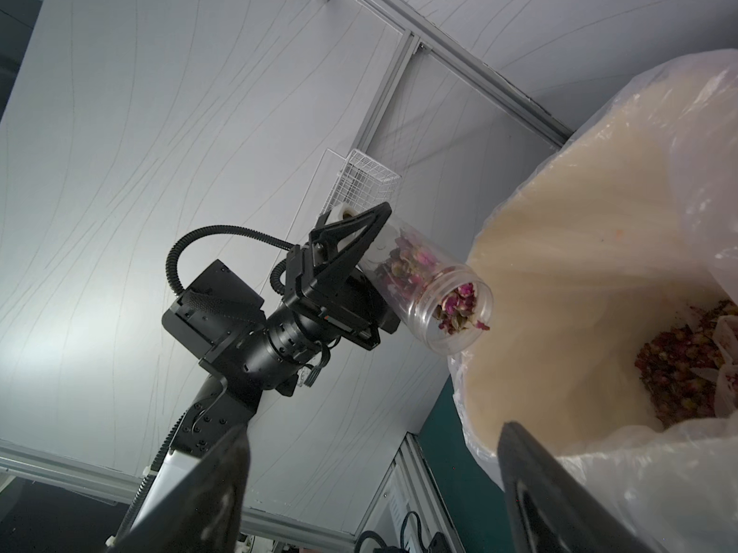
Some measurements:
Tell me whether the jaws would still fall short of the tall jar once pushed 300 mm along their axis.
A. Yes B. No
B
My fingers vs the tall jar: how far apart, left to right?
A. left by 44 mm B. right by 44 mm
B
